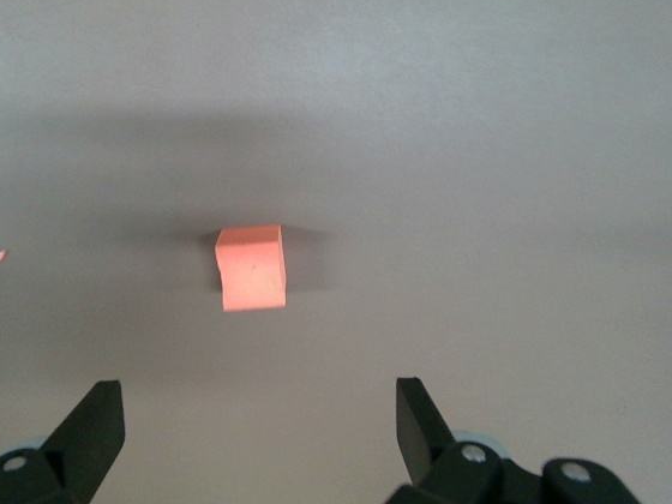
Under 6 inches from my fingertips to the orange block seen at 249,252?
No.
